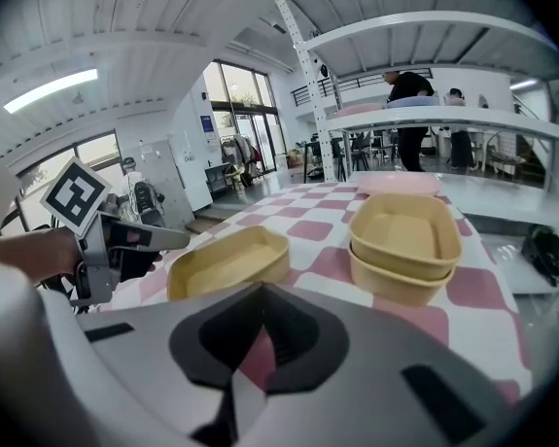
### How far off is the point at (287,165) from whoever took this picture? Tell me briefly.
About 5.15 metres.

### how far away is the point at (289,223) from the camera in this shot
Answer in a sentence.
The point at (289,223) sits about 0.34 metres away.

### From where the camera sits, does the point at (296,112) lie nearer than the point at (214,98)? Reply YES or NO.
NO

### Tell me the distance between the point at (313,195) and the point at (287,165). Tell me briefly.
About 5.08 metres.

### For this image, determine the depth of the point at (313,195). Answer in a sentence.
Its depth is about 0.49 metres.

